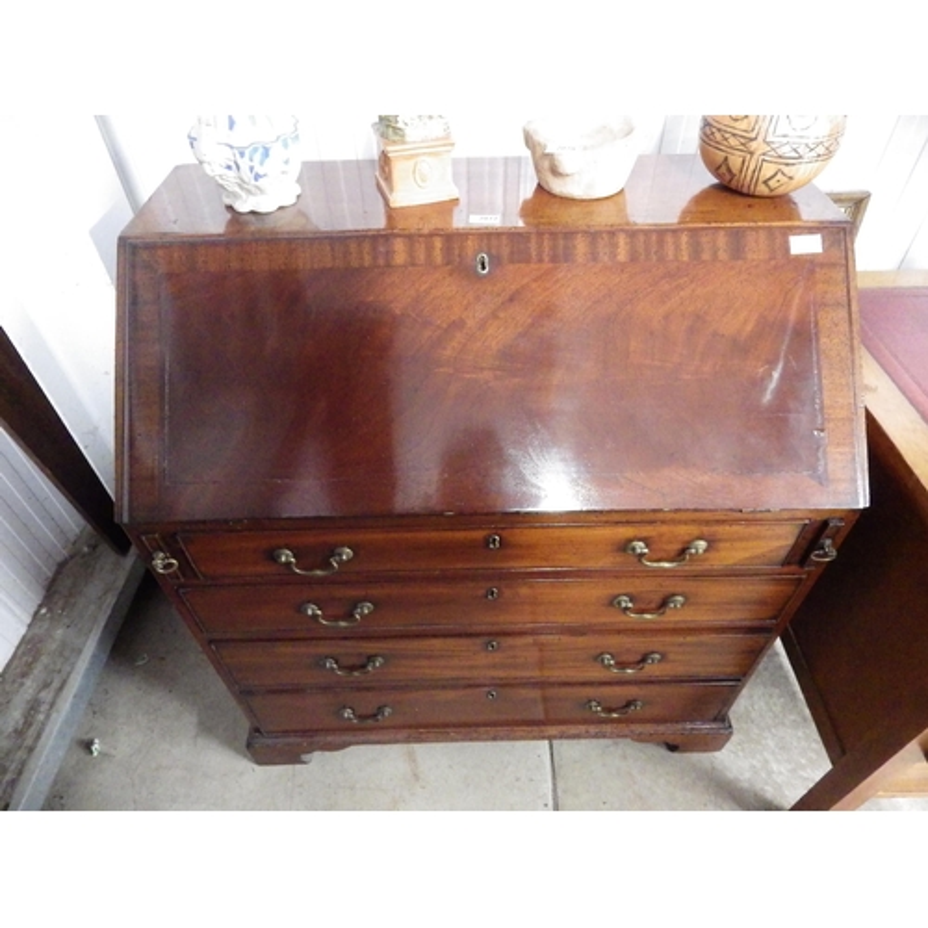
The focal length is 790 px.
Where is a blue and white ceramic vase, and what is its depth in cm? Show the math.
Position in the image: (249, 158)
Endpoints: (197, 121), (297, 193)
Span in pixels = sqrt((297 - 197)^2 + (193 - 121)^2) = 123 px
Real span ≈ 15.7 cm
Depth = focal length * real span / span in pixels = 790 * 15.7 / 123 = 100.8 cm
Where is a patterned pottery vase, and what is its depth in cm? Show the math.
Position in the image: (769, 151)
Endpoints: (700, 154), (839, 143)
Span in pixels = sqrt((839 - 700)^2 + (154 - 143)^2) = 139 px
Real span ≈ 17.7 cm
Depth = focal length * real span / span in pixels = 790 * 17.7 / 139 = 100.6 cm
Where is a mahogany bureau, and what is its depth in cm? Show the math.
Position in the image: (485, 446)
Endpoints: (117, 457), (863, 440)
Span in pixels = sqrt((863 - 117)^2 + (457 - 440)^2) = 746 px
Real span ≈ 96.0 cm
Depth = focal length * real span / span in pixels = 790 * 96.0 / 746 = 101.7 cm
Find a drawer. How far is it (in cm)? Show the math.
Position in the image: (485, 548)
Endpoints: (190, 554), (797, 537)
Span in pixels = sqrt((797 - 190)^2 + (554 - 537)^2) = 607 px
Real span ≈ 81.4 cm
Depth = focal length * real span / span in pixels = 790 * 81.4 / 607 = 105.9 cm
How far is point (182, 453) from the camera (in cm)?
101.7
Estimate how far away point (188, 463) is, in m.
1.016
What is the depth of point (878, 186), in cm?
144.1
